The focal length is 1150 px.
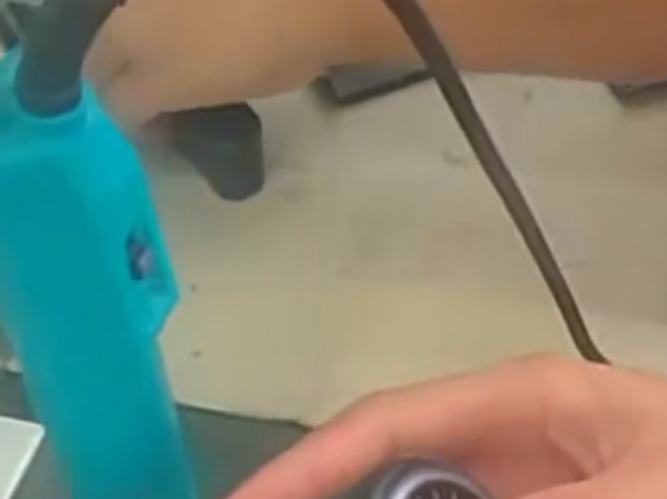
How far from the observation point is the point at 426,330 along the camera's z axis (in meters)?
0.492

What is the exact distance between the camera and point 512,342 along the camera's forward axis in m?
0.495

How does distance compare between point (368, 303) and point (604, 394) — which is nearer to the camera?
point (604, 394)

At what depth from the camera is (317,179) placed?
0.555 m

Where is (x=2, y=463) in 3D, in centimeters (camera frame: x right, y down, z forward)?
(-10.2, 6.6, 36.4)

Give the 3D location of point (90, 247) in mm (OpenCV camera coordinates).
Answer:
(-50, 0, 244)

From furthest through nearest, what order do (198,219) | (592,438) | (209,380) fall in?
(198,219) → (209,380) → (592,438)

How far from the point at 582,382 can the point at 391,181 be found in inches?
11.01

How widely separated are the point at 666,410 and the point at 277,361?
225 millimetres

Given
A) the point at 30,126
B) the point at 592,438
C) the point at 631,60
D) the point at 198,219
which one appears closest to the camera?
the point at 30,126

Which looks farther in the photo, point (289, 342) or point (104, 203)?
point (289, 342)

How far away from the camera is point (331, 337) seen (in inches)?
19.24

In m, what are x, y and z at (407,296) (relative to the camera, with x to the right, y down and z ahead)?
(0.032, 0.020, 0.497)

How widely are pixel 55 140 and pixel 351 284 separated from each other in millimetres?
280

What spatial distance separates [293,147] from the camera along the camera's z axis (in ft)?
1.801

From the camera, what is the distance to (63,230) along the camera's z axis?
24.0 cm

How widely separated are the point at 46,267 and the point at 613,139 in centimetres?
36.0

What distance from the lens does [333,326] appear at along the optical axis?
0.489 meters

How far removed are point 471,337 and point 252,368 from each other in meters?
0.094

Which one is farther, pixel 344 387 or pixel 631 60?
pixel 344 387

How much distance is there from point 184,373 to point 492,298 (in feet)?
0.441

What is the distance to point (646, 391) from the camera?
11.46 inches

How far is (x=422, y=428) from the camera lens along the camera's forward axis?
0.957ft
